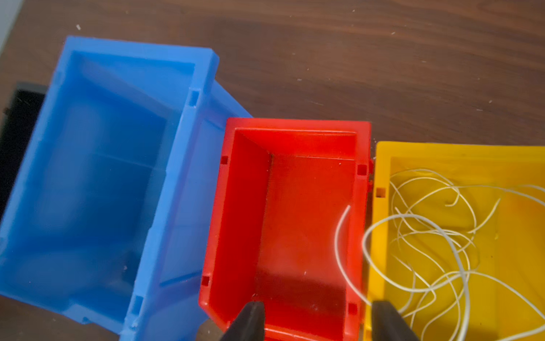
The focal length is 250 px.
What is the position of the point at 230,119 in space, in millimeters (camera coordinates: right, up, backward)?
(-34, 41, -222)

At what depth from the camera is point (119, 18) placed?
1.375ft

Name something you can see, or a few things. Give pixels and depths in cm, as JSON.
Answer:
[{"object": "yellow bin", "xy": [476, 149], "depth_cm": 15.3}]

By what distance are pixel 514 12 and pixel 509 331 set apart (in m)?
0.295

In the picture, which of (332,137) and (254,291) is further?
(254,291)

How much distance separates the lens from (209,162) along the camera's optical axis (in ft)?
0.725

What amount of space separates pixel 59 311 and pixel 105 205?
9.9 cm

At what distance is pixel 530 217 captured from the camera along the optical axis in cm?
15.3

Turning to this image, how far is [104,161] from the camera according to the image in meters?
0.289

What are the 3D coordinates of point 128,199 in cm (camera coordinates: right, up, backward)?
(-16.9, -3.3, -32.1)

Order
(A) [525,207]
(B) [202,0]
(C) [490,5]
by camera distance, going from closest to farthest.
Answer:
1. (A) [525,207]
2. (C) [490,5]
3. (B) [202,0]

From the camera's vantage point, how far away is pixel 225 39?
34.5 centimetres

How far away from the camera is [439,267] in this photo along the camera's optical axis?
0.659ft

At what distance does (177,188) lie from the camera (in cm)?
18.6

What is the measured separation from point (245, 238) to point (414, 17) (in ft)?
0.977

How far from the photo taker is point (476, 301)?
191 millimetres

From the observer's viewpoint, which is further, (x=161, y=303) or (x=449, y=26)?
(x=449, y=26)
